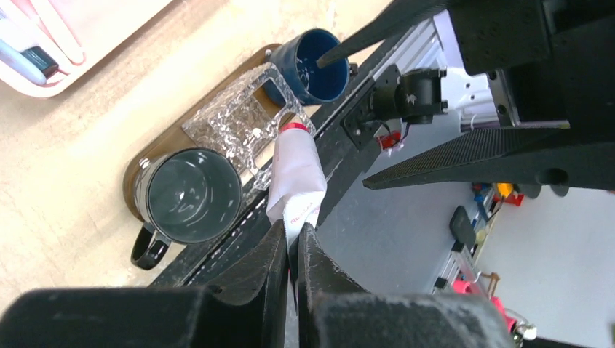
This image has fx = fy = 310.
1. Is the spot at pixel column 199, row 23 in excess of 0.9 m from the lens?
no
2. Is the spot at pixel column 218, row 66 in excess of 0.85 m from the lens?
no
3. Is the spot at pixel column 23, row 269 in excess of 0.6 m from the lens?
no
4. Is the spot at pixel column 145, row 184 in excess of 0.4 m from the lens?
no
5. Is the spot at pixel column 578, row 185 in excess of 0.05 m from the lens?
yes
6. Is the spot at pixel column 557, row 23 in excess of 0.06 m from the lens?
yes
